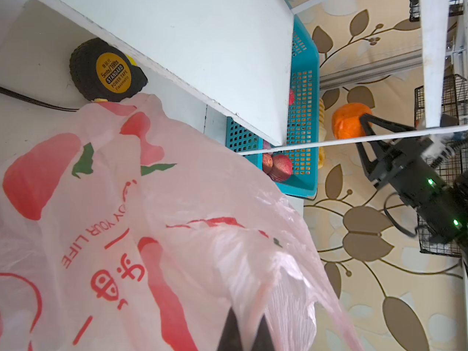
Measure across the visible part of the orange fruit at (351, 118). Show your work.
Actual span: about 6.1 cm
Edge pixels: (351, 103), (351, 138)
Apparent span = 138 - 103 = 35 px
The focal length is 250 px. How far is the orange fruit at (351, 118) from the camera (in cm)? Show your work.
Depth = focal length * actual span / apparent span = 250 * 6.1 / 35 = 43.6 cm
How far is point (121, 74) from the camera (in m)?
0.291
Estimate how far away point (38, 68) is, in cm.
25.6
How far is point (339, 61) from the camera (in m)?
0.779
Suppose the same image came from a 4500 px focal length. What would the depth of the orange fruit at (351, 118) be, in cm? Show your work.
Depth = focal length * actual span / apparent span = 4500 * 6.1 / 35 = 784.3 cm
